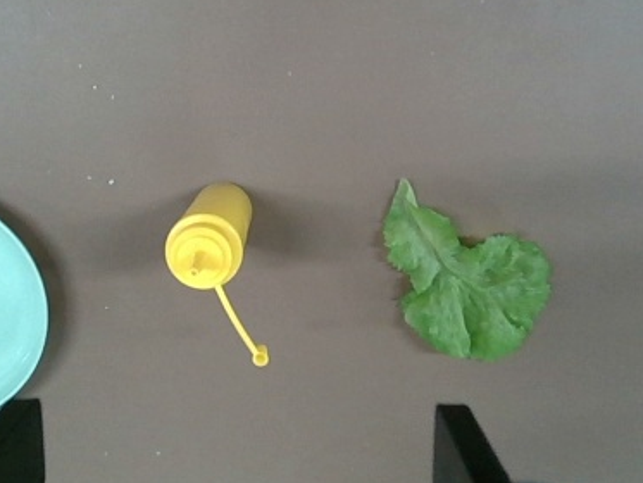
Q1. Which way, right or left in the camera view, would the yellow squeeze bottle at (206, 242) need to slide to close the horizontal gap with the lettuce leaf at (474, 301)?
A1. right

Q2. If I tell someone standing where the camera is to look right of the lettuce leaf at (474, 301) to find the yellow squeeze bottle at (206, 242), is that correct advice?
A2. no

